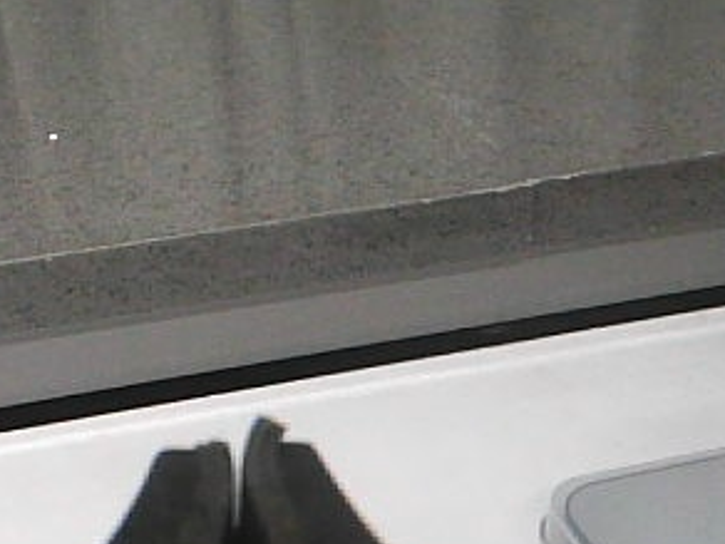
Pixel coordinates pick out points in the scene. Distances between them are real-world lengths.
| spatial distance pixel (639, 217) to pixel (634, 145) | 1.6 inches |
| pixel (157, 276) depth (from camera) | 23.2 inches |
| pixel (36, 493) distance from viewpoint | 22.0 inches |
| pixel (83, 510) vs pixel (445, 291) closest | Pixel (83, 510) |
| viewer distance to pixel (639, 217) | 25.9 inches |
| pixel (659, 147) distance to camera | 26.1 inches |
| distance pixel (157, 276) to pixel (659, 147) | 10.8 inches |
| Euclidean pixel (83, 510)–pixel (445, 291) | 8.8 inches |
